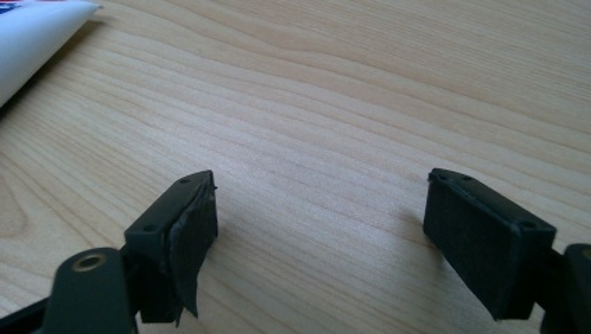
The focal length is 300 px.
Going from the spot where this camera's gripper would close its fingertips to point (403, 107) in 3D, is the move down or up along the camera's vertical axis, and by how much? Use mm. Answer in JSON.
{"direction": "up", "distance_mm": 32}

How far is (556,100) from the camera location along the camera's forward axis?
13.4cm

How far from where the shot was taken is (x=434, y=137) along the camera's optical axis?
12.5 cm

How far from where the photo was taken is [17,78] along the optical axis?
12.8cm

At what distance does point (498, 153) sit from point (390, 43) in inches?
2.89

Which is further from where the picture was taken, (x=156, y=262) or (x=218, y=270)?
(x=218, y=270)

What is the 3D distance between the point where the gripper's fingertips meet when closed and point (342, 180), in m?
0.009

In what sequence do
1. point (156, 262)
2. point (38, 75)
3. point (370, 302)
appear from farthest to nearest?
point (38, 75), point (370, 302), point (156, 262)

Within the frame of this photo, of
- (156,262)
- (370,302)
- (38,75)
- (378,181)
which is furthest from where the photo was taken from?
(38,75)

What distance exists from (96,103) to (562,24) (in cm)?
23.6

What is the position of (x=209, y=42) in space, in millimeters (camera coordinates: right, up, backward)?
(-43, 64, -154)

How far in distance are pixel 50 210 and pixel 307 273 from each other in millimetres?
95

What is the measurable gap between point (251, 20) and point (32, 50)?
101mm

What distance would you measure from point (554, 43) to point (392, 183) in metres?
0.122

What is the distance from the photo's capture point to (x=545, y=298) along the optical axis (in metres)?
0.060

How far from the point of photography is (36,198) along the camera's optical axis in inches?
4.37

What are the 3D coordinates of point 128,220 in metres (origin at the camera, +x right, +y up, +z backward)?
(-0.059, -0.019, -0.107)

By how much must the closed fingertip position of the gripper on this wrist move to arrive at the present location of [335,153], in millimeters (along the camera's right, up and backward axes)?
(7, 12, -8)

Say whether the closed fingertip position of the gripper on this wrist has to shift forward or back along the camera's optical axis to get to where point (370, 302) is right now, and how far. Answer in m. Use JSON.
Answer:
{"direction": "back", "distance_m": 0.019}

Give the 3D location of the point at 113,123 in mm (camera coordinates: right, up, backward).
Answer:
(-77, 19, -129)

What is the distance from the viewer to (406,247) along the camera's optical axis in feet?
0.335

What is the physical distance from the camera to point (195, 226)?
0.240 feet

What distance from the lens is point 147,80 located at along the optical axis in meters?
0.141

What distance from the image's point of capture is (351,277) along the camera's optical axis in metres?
0.097

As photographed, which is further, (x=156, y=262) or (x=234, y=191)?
(x=234, y=191)

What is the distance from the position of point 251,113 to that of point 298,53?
0.043 m

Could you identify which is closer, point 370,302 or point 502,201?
point 502,201
